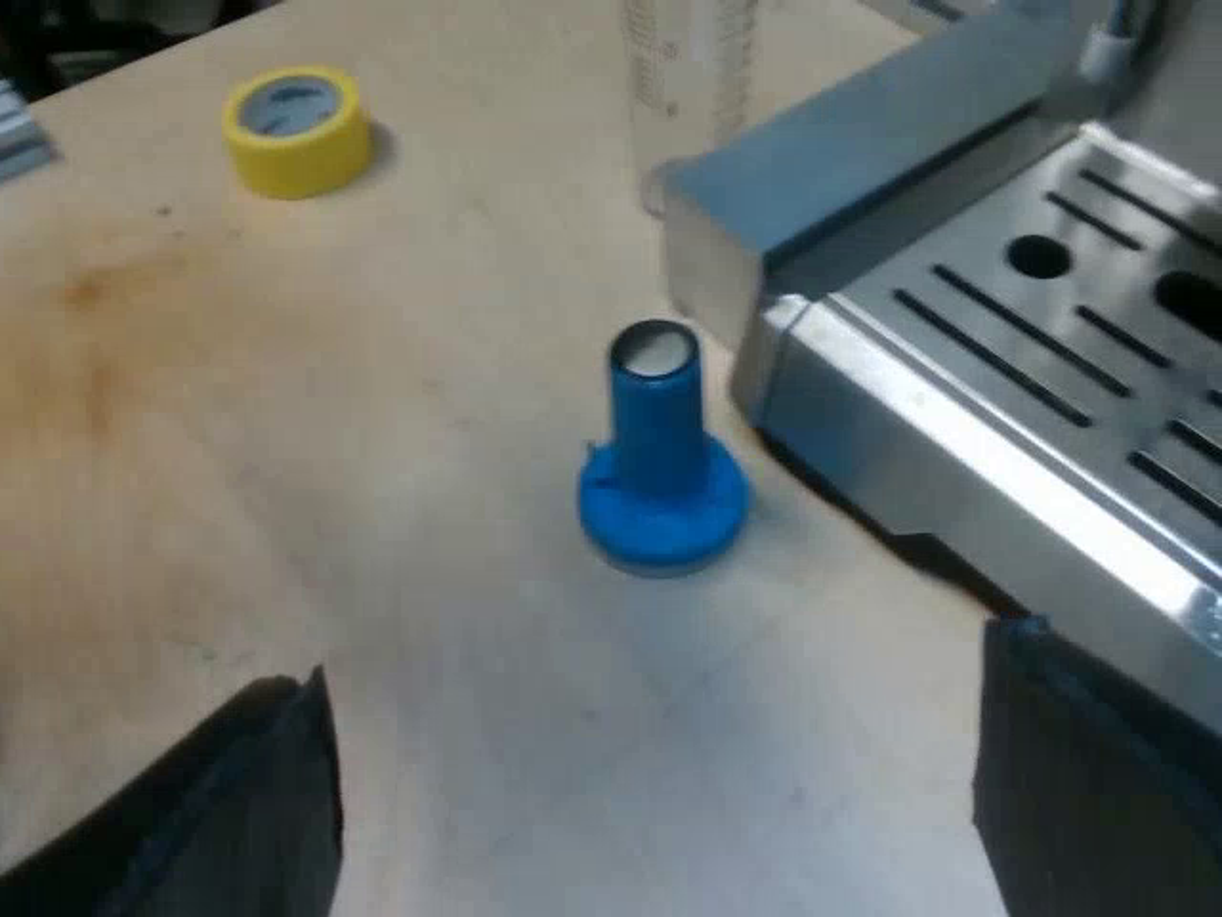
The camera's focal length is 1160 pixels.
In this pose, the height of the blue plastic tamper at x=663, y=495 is 69 mm.
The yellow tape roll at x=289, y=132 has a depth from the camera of 456 mm.
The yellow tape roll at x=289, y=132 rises 27 mm from the table.
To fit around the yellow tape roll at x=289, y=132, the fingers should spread 53 mm.
